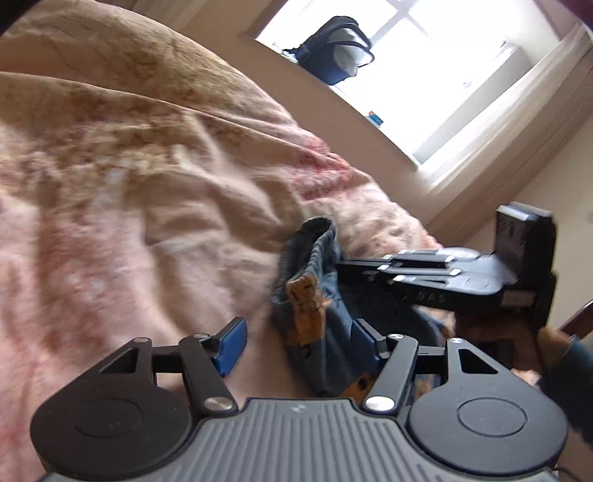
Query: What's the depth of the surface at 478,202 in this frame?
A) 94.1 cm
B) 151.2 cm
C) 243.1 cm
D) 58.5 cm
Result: B)
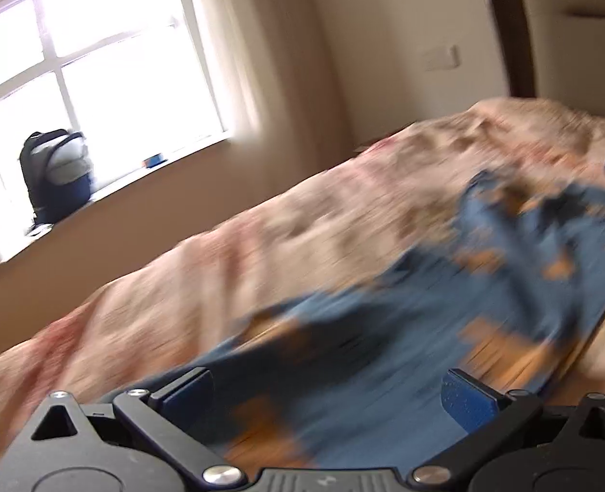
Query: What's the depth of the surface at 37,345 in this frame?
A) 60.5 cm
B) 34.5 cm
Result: B)
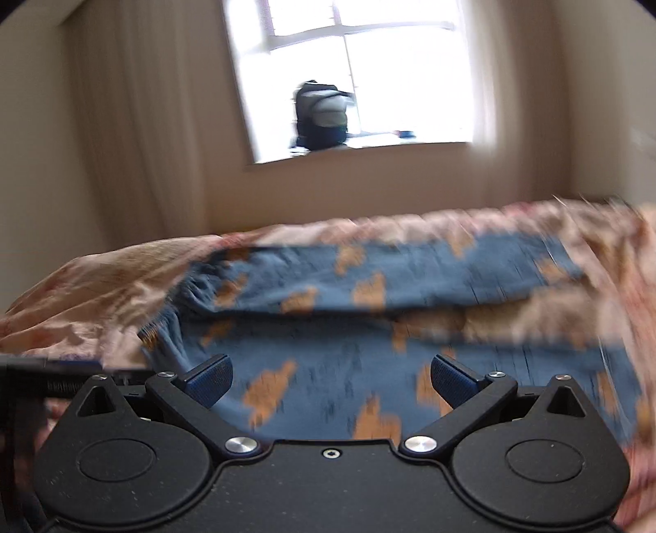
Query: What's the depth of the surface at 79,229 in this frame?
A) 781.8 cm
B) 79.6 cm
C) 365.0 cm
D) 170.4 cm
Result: D)
